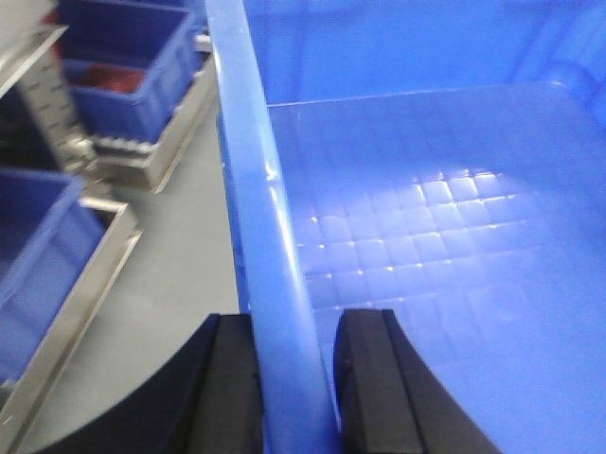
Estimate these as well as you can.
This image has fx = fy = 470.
Are the camera and the blue bin at pixel column 427, row 236 separated by more than 20cm?
a) Yes
b) No

a

Measure pixel column 13, row 296 to the blue bin at pixel column 427, row 236, straight line.
a) 114.8cm
b) 75.6cm
c) 174.3cm

b

Is the distance from the camera to pixel column 13, row 296 smaller than the distance from the camera to pixel column 504, row 305?
a) Yes
b) No

b

please estimate depth for pixel column 95, row 383
a) 203.7cm
b) 97.3cm

b

Compared with pixel column 205, row 338, is pixel column 592, row 312 farther from the camera?
a) No
b) Yes

b

For this image, determine the depth of pixel column 156, row 424.
a) 3.1cm
b) 10.5cm
c) 4.7cm
d) 7.0cm

d

Length of the straight line joining pixel column 205, row 338 and pixel column 151, row 377 (cm)?

1.5cm

Quick one: depth of pixel column 151, row 377?
a) 4.2cm
b) 35.4cm
c) 8.5cm
d) 17.3cm

c

